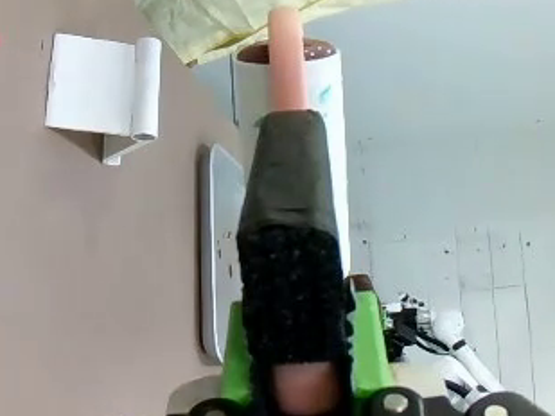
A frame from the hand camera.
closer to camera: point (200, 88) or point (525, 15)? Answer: point (200, 88)
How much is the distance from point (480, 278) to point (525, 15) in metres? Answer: around 1.71 metres
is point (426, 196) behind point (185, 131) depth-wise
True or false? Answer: true
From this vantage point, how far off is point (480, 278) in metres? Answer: around 3.95 metres
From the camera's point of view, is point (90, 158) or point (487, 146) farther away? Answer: point (487, 146)
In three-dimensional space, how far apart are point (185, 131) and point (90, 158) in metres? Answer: around 0.31 metres
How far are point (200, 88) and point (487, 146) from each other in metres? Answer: around 3.39 metres
